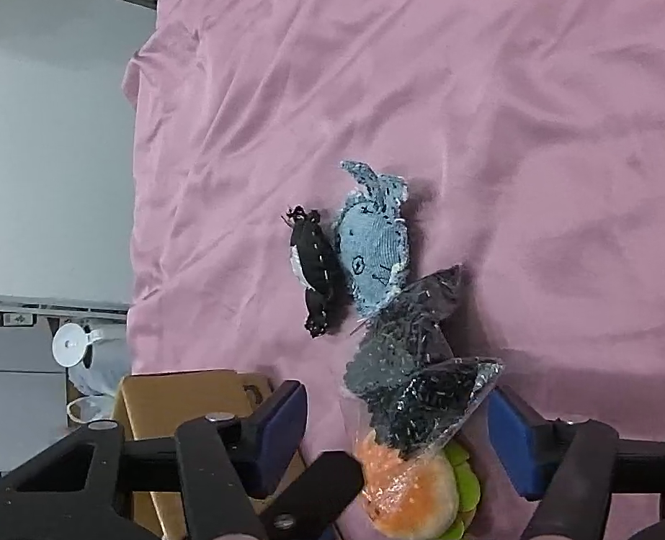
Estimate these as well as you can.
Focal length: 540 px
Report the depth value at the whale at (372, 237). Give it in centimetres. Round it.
23 centimetres.

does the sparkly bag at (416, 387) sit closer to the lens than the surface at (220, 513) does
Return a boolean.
False

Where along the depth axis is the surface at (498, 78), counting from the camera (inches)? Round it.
8 inches.

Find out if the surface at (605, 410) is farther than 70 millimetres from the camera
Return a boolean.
True

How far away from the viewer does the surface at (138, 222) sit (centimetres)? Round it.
52 centimetres.

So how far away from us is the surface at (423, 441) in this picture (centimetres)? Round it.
19 centimetres.

